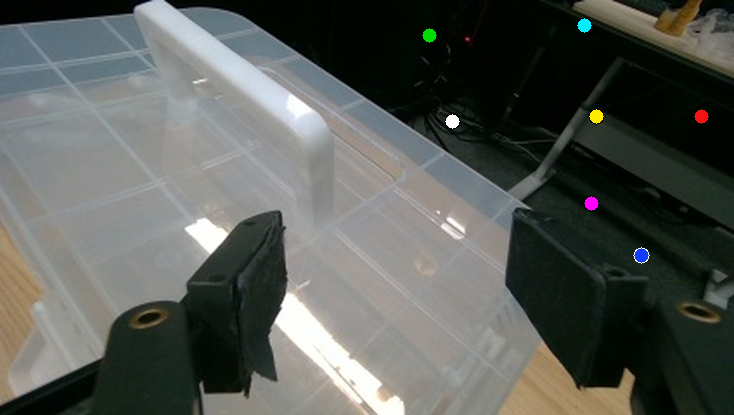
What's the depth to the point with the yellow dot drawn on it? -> Approximately 1.40 meters
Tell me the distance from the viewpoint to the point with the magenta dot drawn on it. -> Approximately 1.63 meters
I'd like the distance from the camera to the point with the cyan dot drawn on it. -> Approximately 0.89 meters
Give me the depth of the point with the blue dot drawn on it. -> Approximately 1.46 meters
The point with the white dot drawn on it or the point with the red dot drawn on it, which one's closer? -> The point with the red dot drawn on it
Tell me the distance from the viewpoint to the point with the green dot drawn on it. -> Approximately 1.59 meters
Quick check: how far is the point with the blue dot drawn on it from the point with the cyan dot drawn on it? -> Approximately 1.01 meters
